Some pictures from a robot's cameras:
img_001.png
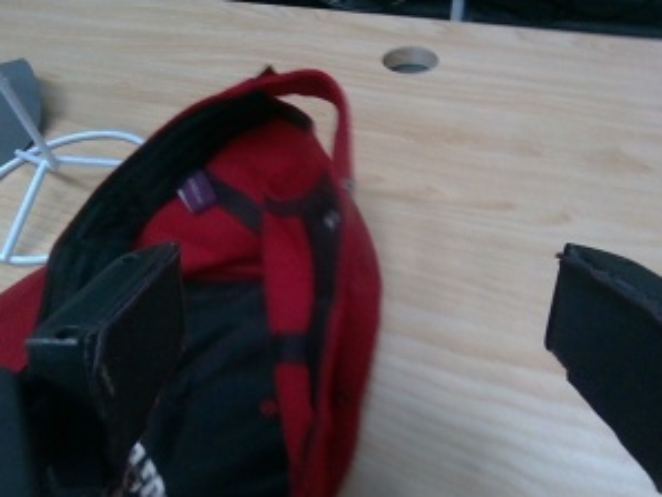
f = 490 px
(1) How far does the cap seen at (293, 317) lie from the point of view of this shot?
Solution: about 0.232 m
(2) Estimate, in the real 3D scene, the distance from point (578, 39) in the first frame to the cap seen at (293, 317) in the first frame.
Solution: about 0.394 m
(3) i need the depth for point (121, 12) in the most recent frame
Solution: about 0.554 m
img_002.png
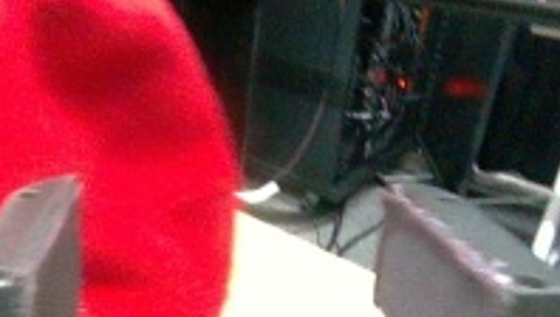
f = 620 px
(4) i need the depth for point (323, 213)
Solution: about 1.992 m
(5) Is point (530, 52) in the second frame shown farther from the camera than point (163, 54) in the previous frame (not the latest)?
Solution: yes
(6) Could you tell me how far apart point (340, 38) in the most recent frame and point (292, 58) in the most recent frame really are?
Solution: about 0.146 m
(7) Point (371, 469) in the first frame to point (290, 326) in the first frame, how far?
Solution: about 0.072 m
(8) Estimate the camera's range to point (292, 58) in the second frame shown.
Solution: about 1.781 m
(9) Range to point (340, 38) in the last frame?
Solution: about 1.715 m
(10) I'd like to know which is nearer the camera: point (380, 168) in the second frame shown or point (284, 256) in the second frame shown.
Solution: point (284, 256) in the second frame shown
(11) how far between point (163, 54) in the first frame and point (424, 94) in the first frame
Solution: about 0.263 m
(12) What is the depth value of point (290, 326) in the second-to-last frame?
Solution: about 0.231 m
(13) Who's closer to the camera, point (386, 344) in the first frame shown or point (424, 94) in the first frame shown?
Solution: point (386, 344) in the first frame shown
